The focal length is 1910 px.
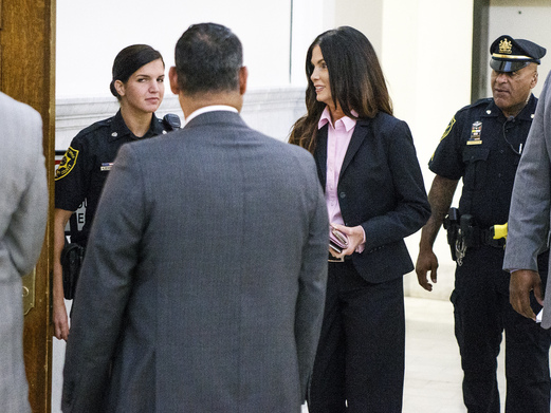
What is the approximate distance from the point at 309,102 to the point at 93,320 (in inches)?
121

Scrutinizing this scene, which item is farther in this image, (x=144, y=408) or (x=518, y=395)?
(x=518, y=395)

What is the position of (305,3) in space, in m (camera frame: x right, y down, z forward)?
(0.21, -1.46, 13.77)

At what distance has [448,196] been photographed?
30.2 feet

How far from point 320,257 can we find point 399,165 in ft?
6.61

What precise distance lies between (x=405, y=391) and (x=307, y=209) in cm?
646

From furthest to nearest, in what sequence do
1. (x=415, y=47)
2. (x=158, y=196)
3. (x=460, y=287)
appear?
(x=415, y=47) > (x=460, y=287) > (x=158, y=196)

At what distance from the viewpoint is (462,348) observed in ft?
28.8

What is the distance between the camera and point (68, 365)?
436 cm

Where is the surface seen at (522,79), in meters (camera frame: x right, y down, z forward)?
(1.13, -0.58, 8.73)

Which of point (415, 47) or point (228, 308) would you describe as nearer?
point (228, 308)

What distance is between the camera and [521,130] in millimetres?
8664

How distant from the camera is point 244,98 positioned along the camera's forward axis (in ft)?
38.7

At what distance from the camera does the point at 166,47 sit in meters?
10.5

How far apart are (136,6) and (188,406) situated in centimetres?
601

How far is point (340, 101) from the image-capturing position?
22.0 feet

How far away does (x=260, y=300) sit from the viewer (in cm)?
432

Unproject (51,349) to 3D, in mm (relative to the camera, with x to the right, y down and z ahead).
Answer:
(-660, 421, 5633)

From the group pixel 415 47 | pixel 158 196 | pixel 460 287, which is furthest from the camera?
pixel 415 47

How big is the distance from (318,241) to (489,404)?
13.7 feet

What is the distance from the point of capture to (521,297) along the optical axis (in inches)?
255

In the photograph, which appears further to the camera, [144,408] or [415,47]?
[415,47]

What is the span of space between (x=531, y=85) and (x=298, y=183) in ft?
14.9
